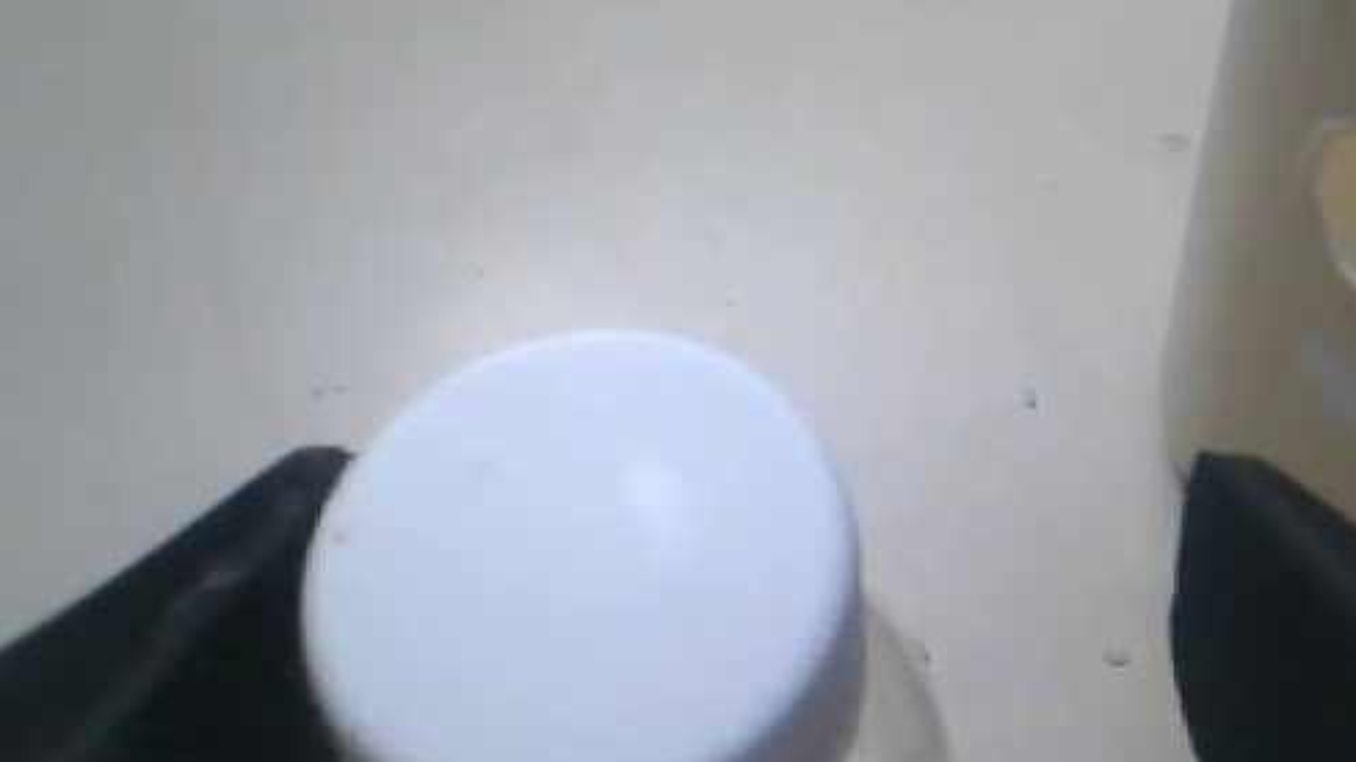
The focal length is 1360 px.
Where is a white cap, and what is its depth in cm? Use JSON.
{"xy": [586, 619], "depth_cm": 8.5}
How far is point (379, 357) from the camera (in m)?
0.300
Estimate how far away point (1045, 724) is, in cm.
24.0
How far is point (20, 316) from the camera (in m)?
0.311
